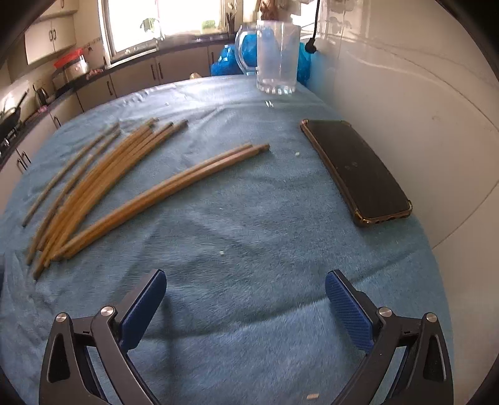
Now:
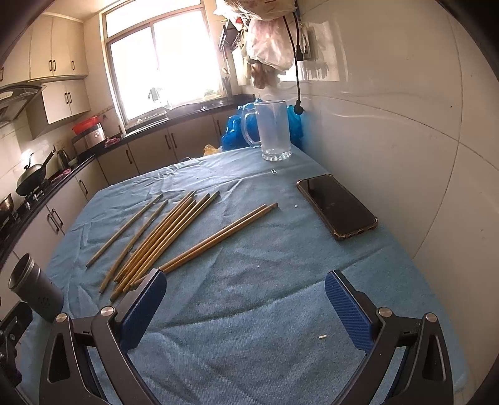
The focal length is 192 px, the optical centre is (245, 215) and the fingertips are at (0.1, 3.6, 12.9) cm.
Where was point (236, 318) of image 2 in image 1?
[175, 346]
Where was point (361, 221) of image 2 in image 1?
[392, 204]
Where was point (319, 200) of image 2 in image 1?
[334, 155]
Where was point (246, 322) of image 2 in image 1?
[189, 358]
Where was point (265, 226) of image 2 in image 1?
[245, 177]
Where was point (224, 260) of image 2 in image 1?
[169, 232]
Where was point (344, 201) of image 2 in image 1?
[370, 165]
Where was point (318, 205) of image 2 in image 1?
[333, 161]
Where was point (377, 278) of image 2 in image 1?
[405, 301]
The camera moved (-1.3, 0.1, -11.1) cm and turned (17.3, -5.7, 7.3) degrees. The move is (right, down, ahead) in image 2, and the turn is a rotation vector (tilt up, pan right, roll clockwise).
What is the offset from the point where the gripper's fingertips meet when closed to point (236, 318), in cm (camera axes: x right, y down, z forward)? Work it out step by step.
In image 1: (175, 346)
Lens distortion: too large to triangulate
Depth ≈ 17.5 cm
Right of the camera ≈ -0.9 cm
Down from the camera ≈ 10.5 cm
From the fingertips = (right, down, depth) - fingertips = (-0.9, 10.5, 17.5) - (0.1, 3.6, 12.9) = (-1.0, 6.9, 4.6) cm
If I closed now, would that point be between the fingertips? no
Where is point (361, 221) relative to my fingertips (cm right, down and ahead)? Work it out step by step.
In image 1: (392, 204)
Lens distortion: too large to triangulate
Depth ≈ 23.8 cm
Right of the camera ≈ 16.5 cm
Down from the camera ≈ 0.9 cm
From the fingertips = (right, down, depth) - fingertips = (16.5, 0.9, 23.8) - (0.1, 3.6, 12.9) = (16.4, -2.7, 10.9) cm
If I closed now, would that point be between the fingertips? no
